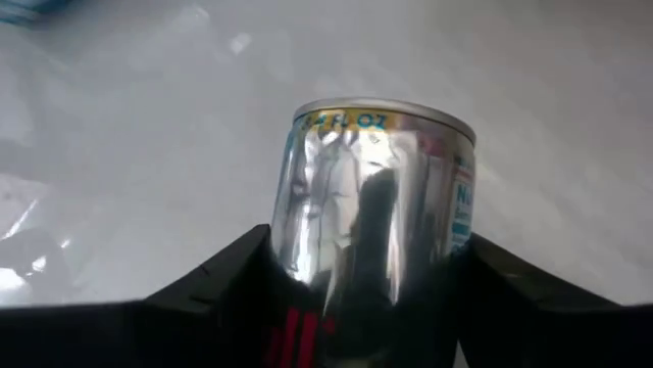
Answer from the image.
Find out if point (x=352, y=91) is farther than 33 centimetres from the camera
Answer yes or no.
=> no
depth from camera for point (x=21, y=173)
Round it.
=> 20 centimetres
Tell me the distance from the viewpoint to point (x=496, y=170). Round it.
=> 12 centimetres
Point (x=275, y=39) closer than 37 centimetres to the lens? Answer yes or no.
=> yes
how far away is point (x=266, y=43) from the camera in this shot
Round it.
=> 17 centimetres
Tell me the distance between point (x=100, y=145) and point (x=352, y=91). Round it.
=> 15 centimetres
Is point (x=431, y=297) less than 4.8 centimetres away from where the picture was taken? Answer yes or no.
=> no
